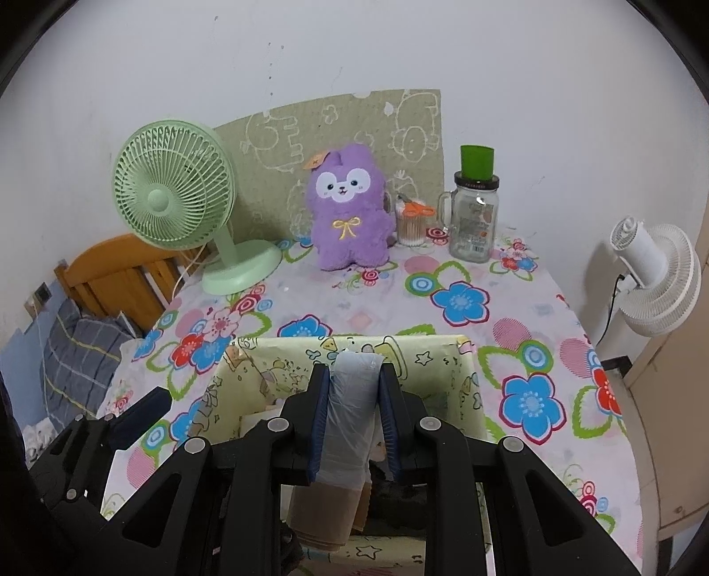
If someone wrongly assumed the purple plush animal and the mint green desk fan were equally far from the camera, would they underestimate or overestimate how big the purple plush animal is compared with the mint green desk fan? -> underestimate
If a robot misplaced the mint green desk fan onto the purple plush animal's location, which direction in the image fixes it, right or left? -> left
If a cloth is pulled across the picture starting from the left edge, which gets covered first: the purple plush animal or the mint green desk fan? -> the mint green desk fan
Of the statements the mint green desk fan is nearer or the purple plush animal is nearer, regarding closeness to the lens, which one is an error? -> the purple plush animal is nearer
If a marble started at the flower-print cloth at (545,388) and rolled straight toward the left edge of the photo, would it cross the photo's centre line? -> yes
